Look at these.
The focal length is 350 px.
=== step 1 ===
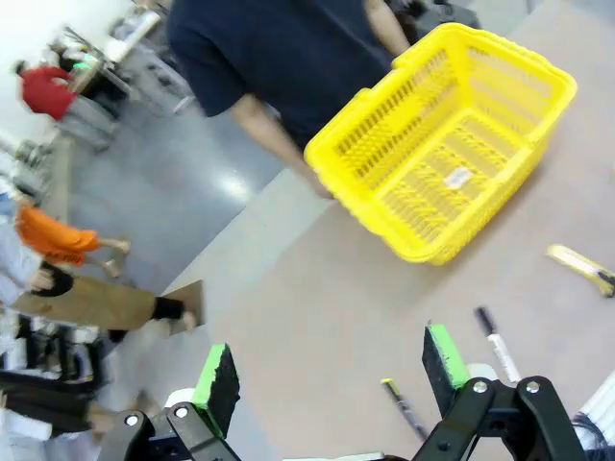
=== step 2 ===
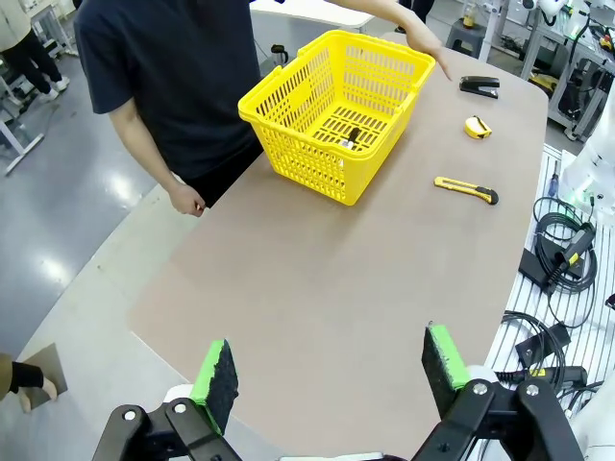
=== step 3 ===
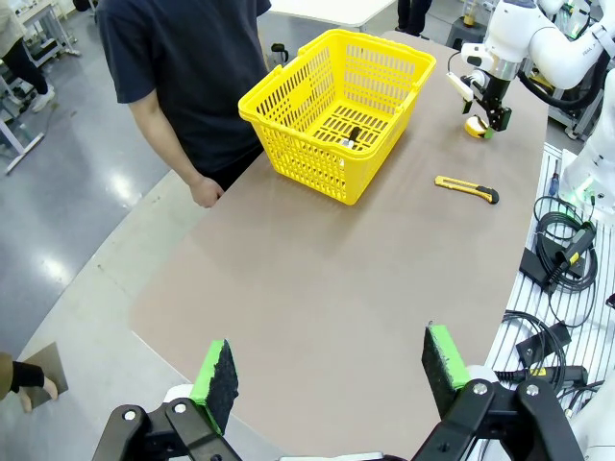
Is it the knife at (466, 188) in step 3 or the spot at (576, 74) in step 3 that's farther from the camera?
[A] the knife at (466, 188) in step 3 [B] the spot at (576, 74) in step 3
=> A
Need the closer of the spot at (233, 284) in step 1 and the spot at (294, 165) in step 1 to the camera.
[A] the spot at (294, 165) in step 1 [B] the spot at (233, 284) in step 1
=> A
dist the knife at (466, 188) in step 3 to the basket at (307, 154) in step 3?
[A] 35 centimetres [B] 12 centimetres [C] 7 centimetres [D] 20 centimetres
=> A
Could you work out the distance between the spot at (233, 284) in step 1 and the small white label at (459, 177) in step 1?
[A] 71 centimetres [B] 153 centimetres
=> B
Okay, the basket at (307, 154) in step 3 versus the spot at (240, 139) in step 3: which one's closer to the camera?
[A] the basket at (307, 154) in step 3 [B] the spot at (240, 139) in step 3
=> A
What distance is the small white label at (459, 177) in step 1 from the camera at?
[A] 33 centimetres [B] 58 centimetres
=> B
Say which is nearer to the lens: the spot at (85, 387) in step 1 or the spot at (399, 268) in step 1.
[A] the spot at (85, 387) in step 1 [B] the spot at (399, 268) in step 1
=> B
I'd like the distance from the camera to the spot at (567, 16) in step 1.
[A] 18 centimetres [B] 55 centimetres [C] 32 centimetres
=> B
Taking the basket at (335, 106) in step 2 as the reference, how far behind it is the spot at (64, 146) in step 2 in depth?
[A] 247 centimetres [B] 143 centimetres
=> B
